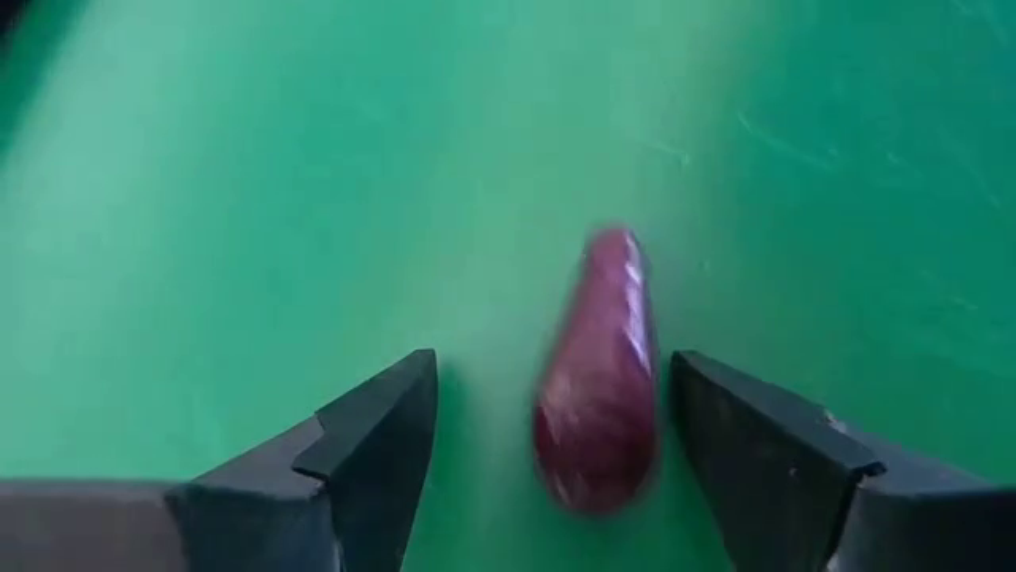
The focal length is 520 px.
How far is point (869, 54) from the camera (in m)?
0.120
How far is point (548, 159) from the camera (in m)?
0.121
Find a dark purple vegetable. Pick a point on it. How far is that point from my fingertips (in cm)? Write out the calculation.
Where the fingertips would meet: at (560, 381), depth: about 11.0 cm
Dark purple vegetable: at (594, 412), depth: about 8.7 cm
Ahead = object depth - fingertip depth = 8.7 - 11.0 = -2.3 cm
Right of the fingertips: about 0.4 cm
Down from the fingertips: about 0.1 cm
Distance = sqrt(ahead^2 + right^2 + down^2) = sqrt((-2.3)^2 + 0.4^2 + 0.1^2) = 2.3 cm
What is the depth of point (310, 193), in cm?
12.6
